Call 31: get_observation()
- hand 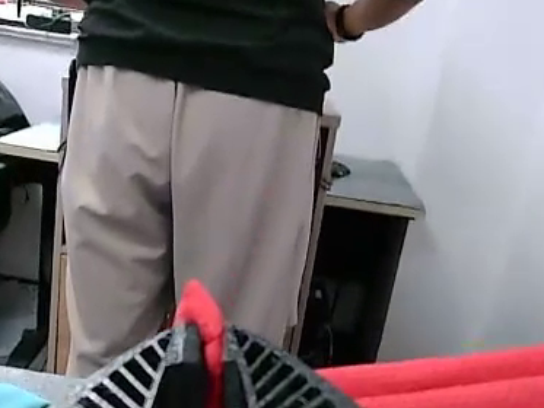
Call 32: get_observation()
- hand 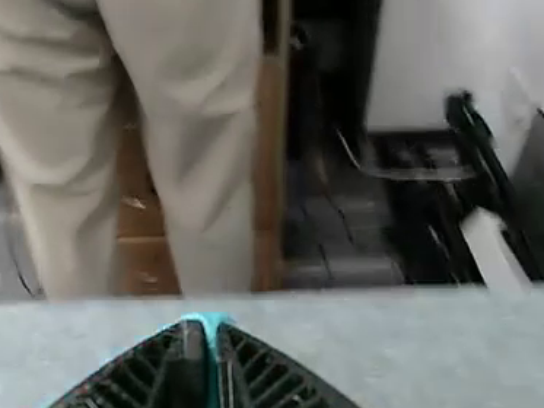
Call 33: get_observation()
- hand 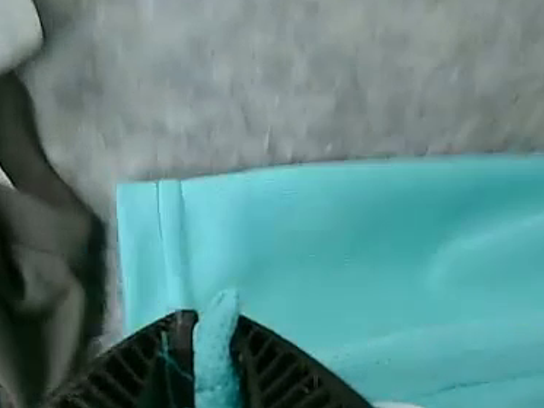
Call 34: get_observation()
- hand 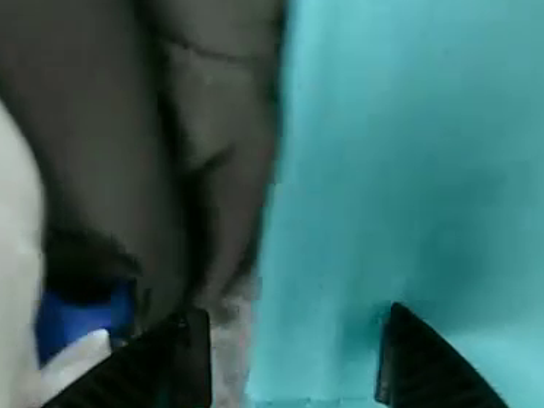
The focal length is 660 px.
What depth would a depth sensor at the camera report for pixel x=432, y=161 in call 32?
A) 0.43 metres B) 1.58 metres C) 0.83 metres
B
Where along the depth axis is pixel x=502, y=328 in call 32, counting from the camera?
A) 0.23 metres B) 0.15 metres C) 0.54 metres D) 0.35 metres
C
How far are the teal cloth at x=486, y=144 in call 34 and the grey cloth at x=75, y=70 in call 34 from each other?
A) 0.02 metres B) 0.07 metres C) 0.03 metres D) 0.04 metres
B
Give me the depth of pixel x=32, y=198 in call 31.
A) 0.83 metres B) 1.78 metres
B
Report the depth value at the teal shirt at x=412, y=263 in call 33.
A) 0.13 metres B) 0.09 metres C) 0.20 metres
C
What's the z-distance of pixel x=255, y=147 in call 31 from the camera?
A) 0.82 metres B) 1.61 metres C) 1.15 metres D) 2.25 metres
A
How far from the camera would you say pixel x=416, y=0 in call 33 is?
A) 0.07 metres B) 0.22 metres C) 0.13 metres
B
